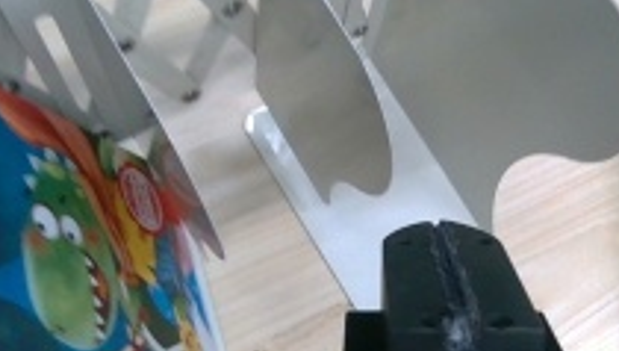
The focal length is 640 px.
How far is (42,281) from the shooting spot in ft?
0.705

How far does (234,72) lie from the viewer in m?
0.374

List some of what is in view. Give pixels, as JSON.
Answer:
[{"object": "expanding bookrack", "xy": [375, 69]}]

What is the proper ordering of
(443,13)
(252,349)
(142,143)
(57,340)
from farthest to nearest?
1. (142,143)
2. (252,349)
3. (443,13)
4. (57,340)

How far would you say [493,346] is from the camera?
3.05 inches

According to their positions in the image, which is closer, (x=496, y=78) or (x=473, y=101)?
(x=496, y=78)

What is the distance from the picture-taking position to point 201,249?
1.095ft

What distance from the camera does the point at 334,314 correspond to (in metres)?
0.327

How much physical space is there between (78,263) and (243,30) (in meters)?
0.127

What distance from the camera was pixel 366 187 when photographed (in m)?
0.260

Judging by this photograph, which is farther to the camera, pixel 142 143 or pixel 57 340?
pixel 142 143

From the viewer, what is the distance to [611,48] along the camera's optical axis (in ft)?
0.686

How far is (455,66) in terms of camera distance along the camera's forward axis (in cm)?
30.3

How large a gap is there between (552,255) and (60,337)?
259mm

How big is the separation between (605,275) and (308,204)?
6.89 inches

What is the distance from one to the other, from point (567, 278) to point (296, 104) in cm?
18.3

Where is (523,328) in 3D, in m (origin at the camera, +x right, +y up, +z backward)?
(0.027, -0.020, -0.078)

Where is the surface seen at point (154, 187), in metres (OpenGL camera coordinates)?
(-0.074, -0.006, -0.320)
